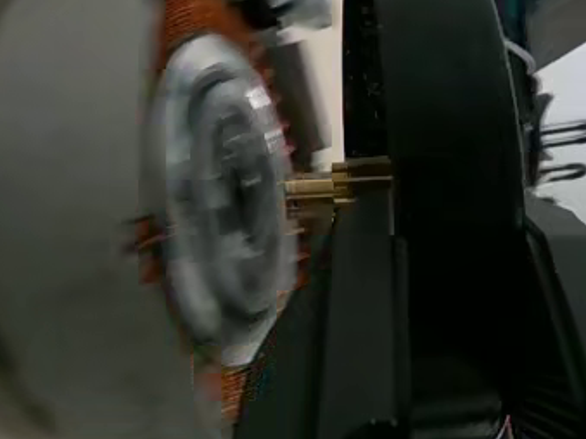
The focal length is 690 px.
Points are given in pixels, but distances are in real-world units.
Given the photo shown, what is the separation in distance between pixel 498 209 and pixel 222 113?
0.207 feet

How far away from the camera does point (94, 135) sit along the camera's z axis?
0.091 metres

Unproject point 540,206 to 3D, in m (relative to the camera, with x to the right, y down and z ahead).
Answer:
(0.029, -0.001, 0.079)

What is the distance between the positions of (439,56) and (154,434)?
68mm

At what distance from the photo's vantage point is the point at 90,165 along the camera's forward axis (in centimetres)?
9.1

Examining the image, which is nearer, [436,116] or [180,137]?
[436,116]

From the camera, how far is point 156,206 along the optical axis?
0.094 meters

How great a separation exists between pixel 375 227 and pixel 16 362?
0.055 meters

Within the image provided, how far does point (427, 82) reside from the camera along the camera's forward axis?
7.7 cm

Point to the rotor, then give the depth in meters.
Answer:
(422,135), 0.076 meters

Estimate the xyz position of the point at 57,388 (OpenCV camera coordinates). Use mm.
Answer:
(-32, 23, 101)

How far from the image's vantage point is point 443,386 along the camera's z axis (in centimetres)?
7.7

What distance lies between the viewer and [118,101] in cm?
9.1

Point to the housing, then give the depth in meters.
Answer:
[206, 206], 0.112 meters

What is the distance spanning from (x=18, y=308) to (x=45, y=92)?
2.9cm

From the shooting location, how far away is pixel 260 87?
144mm

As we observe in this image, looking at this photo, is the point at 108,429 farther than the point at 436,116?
Yes

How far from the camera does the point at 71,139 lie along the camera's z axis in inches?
3.61

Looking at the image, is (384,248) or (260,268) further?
(260,268)
